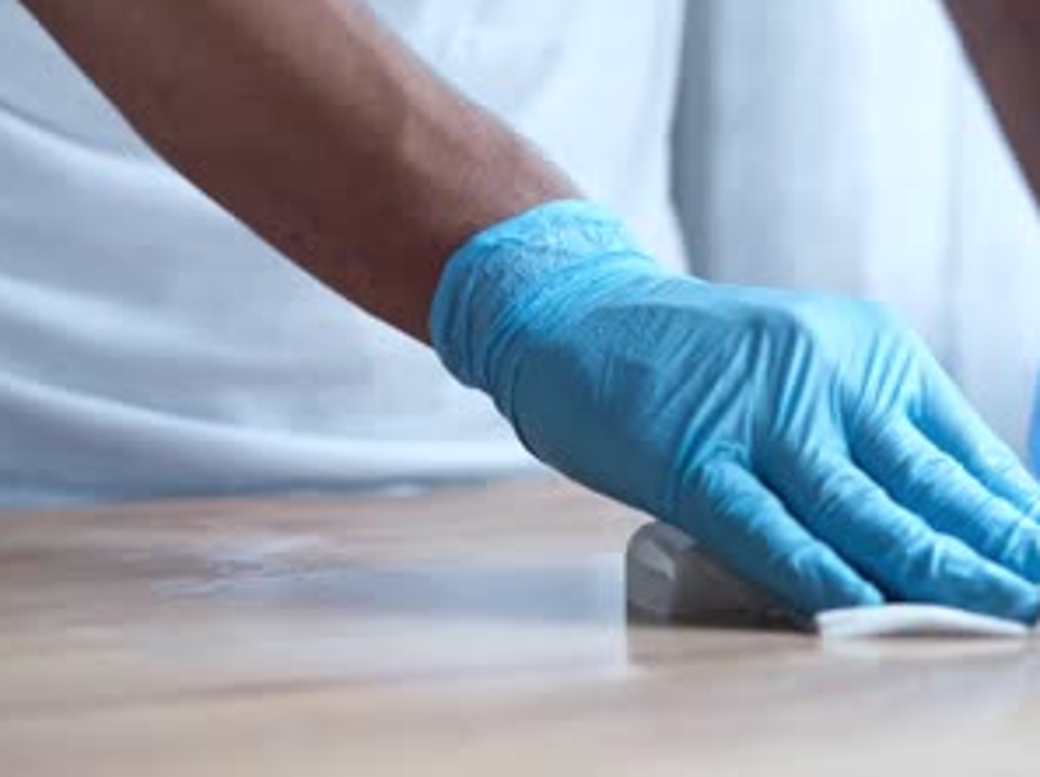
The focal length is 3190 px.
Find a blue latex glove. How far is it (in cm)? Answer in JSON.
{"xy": [747, 418], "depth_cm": 93.6}
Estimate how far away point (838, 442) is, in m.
0.941
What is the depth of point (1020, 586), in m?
0.916
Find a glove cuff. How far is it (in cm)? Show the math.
Position in the image: (516, 281)
Edge pixels: (439, 351), (604, 208)
Size in pixels = √((604 - 439)² + (351 - 208)²) = 218 px
Actual size ≈ 6.8 cm
Depth = focal length · actual size / size in pixels = 3190 · 6.8 / 218 = 99.5 cm
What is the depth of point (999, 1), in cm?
134.9
